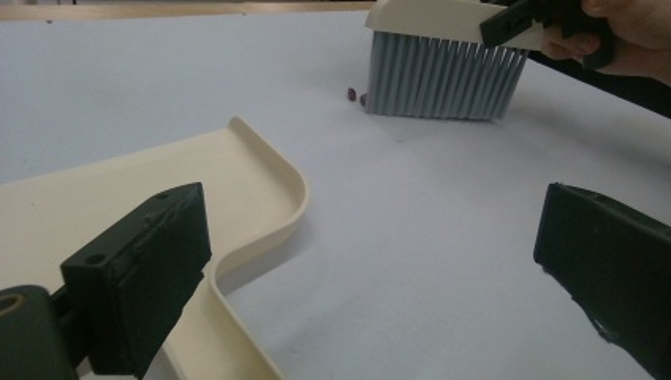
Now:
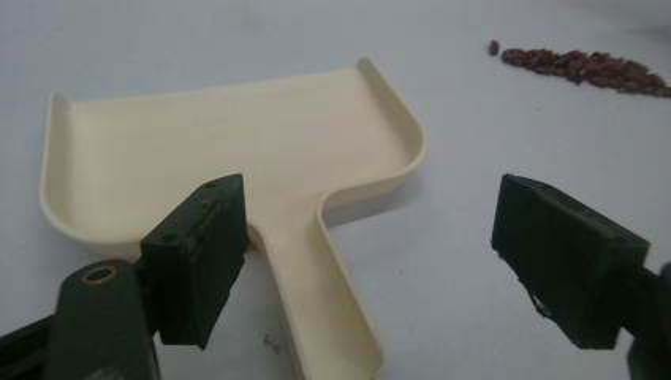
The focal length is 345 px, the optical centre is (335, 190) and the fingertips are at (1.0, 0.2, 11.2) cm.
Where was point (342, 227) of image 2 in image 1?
[240, 290]
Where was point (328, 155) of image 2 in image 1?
[213, 219]
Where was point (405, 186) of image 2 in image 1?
[298, 232]
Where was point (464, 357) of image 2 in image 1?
out of view
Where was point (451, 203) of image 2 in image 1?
[344, 239]
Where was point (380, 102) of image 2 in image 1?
[258, 156]
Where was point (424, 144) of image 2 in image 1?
[307, 190]
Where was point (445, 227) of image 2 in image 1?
[343, 264]
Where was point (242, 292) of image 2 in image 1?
out of view
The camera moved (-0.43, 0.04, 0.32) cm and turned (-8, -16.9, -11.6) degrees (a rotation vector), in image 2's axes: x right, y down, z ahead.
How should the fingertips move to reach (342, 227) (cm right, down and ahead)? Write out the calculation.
Match in image 1: (240, 290)
Lens distortion: small
Corrected for the turn = (240, 290) rotated by (8, 16.9, 11.6) degrees = (333, 227)
Disparity in x = 333 - 342 = -9 px, too small to triangulate
Estimated depth: about 16.3 cm
Right of the camera = (x - centre x) * depth / focal length = (342 - 335) * 16.3 / 345 = 0.3 cm
Down from the camera = (y - centre y) * depth / focal length = (227 - 190) * 16.3 / 345 = 1.7 cm
From the fingertips = (right, down, depth) - fingertips = (0.3, 1.7, 16.3) - (1.0, 0.2, 11.2) = (-0.7, 1.5, 5.1) cm
Between the fingers? no
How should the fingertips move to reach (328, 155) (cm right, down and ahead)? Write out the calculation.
Match in image 1: (213, 219)
Lens distortion: small
Corrected for the turn = (213, 219) rotated by (8, 16.9, 11.6) degrees = (321, 157)
Disparity in x = 321 - 328 = -7 px, too small to triangulate
Estimated depth: about 18.7 cm
Right of the camera = (x - centre x) * depth / focal length = (328 - 335) * 18.7 / 345 = -0.4 cm
Down from the camera = (y - centre y) * depth / focal length = (155 - 190) * 18.7 / 345 = -1.9 cm
From the fingertips = (right, down, depth) - fingertips = (-0.4, -1.9, 18.7) - (1.0, 0.2, 11.2) = (-1.4, -2.1, 7.5) cm
Between the fingers? no
